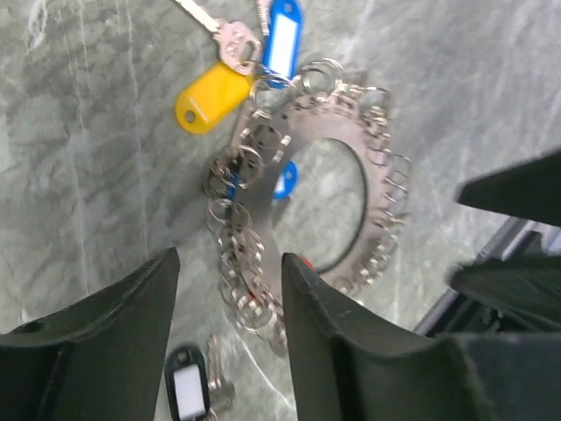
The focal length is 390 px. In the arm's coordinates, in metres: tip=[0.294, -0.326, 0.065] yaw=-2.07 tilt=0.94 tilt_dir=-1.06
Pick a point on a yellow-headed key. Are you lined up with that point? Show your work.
Yellow-headed key: at (212, 96)
Spot straight below the gripper: (171, 236)
Gap right in the image ≈ 0.019 m
Gap up in the image ≈ 0.069 m
Image right, in the arm's axes = (cos(yaw), sin(yaw)) = (cos(-2.07), sin(-2.07)) = (-0.479, -0.878)
Image up, in the arm's axes = (-sin(yaw), cos(yaw)) = (0.878, -0.479)
Move = gap right · image right + gap up · image up = 0.019 · (-0.479, -0.878) + 0.069 · (0.878, -0.479) = (0.051, -0.050) m
Goal = tip + move = (0.294, -0.326) + (0.051, -0.050) = (0.345, -0.376) m
Distance to move = √(0.051² + (-0.050)²) = 0.071 m
Lined up (within 0.02 m)? 0.071 ≥ 0.02, so no
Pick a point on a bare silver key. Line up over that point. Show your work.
Bare silver key: at (239, 44)
Spot straight below the gripper: (171, 236)
Gap right in the image ≈ 0.036 m
Gap up in the image ≈ 0.096 m
Image right, in the arm's axes = (cos(yaw), sin(yaw)) = (cos(-2.07), sin(-2.07)) = (-0.479, -0.878)
Image up, in the arm's axes = (-sin(yaw), cos(yaw)) = (0.878, -0.479)
Move = gap right · image right + gap up · image up = 0.036 · (-0.479, -0.878) + 0.096 · (0.878, -0.479) = (0.067, -0.078) m
Goal = tip + move = (0.294, -0.326) + (0.067, -0.078) = (0.361, -0.404) m
Distance to move = √(0.067² + (-0.078)²) = 0.103 m
Lined up to begin with (within 0.02 m)? 0.103 ≥ 0.02, so no
